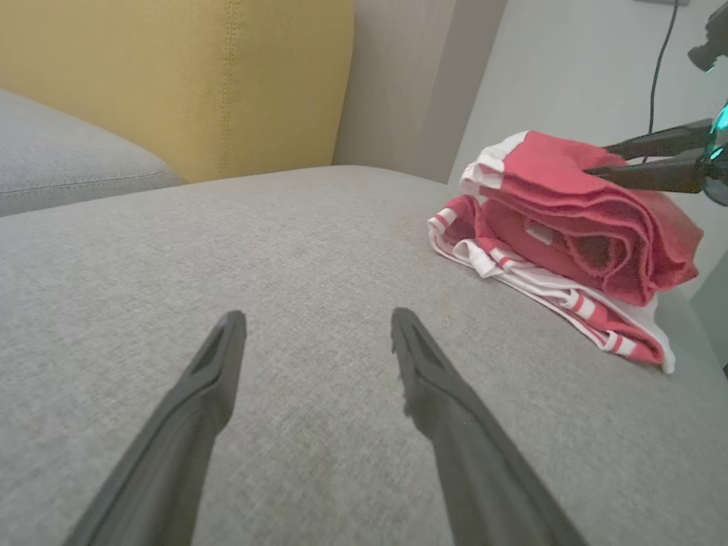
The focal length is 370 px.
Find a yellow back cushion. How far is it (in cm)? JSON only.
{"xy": [172, 75], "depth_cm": 54.4}
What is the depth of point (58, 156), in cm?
43.1
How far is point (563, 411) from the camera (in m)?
0.156
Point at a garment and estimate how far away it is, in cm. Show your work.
Position in the image: (559, 221)
Edge pixels: (476, 160), (696, 270)
Apparent size = √((696 - 476)² + (270 - 160)²) = 246 px
Actual size ≈ 14.2 cm
Depth = focal length · actual size / apparent size = 370 · 14.2 / 246 = 21.4 cm
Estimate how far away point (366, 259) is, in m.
0.236
